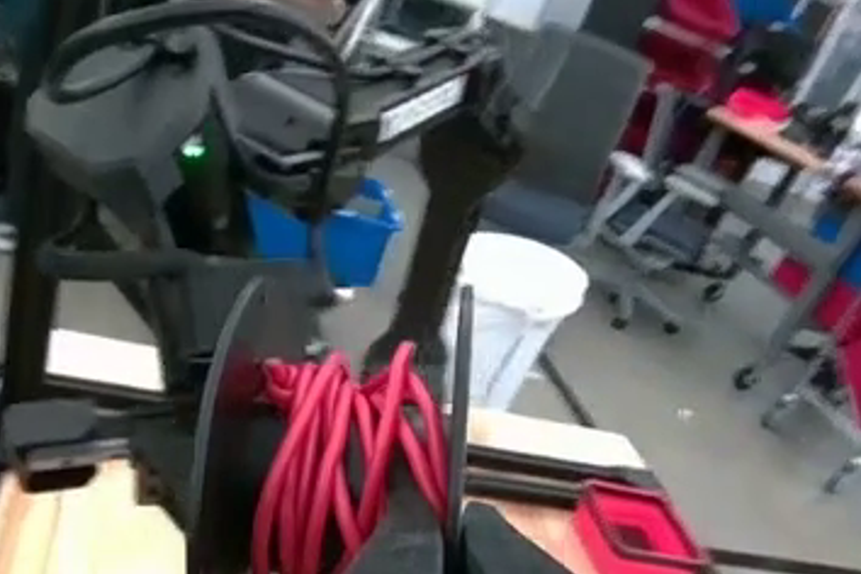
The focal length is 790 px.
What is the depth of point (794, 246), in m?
3.349
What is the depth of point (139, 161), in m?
0.285
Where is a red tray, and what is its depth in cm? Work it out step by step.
Location: (636, 533)
Edge pixels: (573, 524), (700, 550)
Apparent size = √((700 − 573)² + (550 − 524)²) = 130 px
Real size ≈ 13.7 cm
Depth = focal length × real size ÷ apparent size = 790 × 13.7 ÷ 130 = 83.3 cm
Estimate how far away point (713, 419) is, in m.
3.223
